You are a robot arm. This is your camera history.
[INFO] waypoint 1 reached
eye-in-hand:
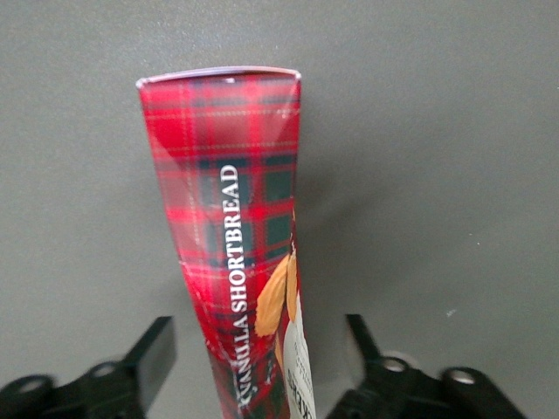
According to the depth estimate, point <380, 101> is 18.8 cm from the camera.
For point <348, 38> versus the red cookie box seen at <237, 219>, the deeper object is point <348, 38>.
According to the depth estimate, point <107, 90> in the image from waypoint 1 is 17.6 cm from the camera.
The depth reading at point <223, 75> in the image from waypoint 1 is 8.3 cm.
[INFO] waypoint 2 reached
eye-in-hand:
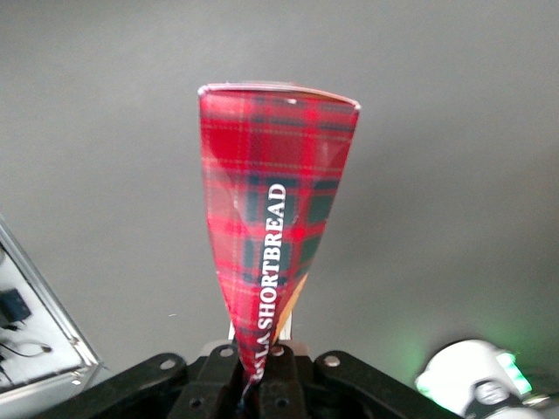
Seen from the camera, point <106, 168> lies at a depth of 54.2 cm.
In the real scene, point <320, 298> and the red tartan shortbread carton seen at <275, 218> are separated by 57.6 cm, point to point.
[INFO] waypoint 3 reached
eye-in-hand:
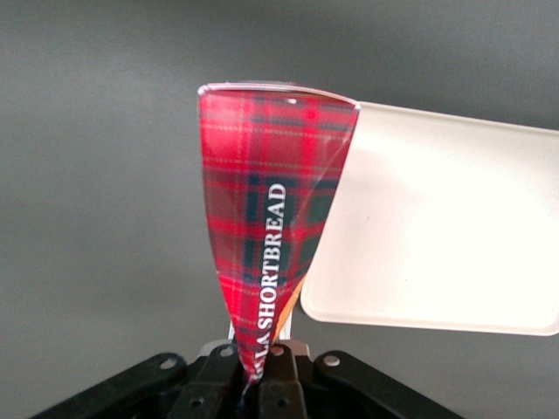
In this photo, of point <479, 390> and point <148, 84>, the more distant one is point <479, 390>.
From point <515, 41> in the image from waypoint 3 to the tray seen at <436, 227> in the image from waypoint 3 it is 21.9 cm.
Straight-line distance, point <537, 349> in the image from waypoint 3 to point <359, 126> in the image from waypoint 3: 41.5 cm.
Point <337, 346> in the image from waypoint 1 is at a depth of 24.0 cm.
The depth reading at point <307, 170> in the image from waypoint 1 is 19.8 cm.
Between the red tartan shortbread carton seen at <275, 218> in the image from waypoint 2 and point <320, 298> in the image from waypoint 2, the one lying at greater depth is point <320, 298> in the image from waypoint 2.
